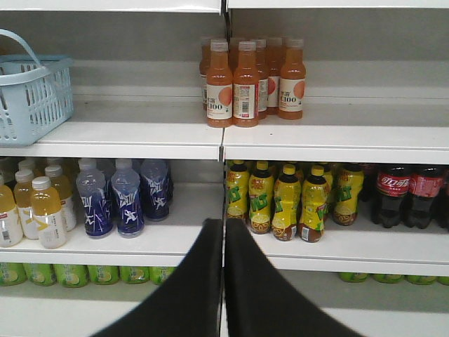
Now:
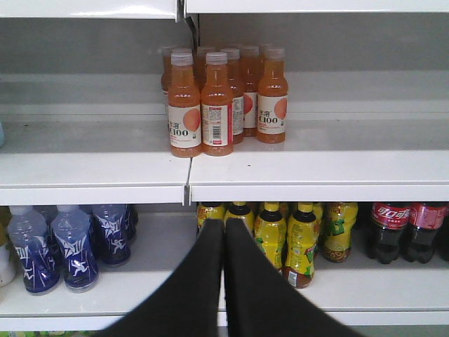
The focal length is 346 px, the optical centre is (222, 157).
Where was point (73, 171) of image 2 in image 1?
[131, 134]
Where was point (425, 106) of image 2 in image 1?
[428, 92]
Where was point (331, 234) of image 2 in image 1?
[340, 199]
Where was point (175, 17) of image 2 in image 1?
[218, 11]
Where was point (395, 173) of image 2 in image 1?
[392, 141]
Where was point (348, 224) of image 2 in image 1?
[354, 190]
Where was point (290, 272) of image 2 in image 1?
[303, 228]
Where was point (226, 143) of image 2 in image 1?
[252, 116]
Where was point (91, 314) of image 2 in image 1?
[139, 253]
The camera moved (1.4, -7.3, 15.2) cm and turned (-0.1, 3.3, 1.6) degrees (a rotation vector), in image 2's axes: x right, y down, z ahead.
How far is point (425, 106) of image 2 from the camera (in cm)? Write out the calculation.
In image 1: (428, 92)
Lens distortion: small
Without the rotation = (428, 92) rotated by (0.1, -3.3, -1.6) degrees = (400, 88)
Parallax in x = 400 − 425 = -25 px
Pixels from centre = 400 − 222 = 178 px
Depth = (focal length × move right − pixels from centre × move ahead) / parallax = (346 × 1.4 − 178 × 15.2) / (-25) = (484.4 − 2705.6) / (-25) = -2221.2 / (-25) = 88.8 cm
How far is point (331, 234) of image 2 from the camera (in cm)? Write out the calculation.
In image 1: (340, 199)
Lens distortion: small
Without the rotation = (340, 199) rotated by (0.1, -3.3, -1.6) degrees = (319, 195)
Parallax in y = 195 − 234 = -39 px
Pixels from centre = 195 − 157 = 38 px
Depth = (focal length × move down − pixels from centre × move ahead) / parallax = (346 × (-7.3) − 38 × 15.2) / (-39) = (-2525.8 − 577.6) / (-39) = -3103.4 / (-39) = 79.6 cm
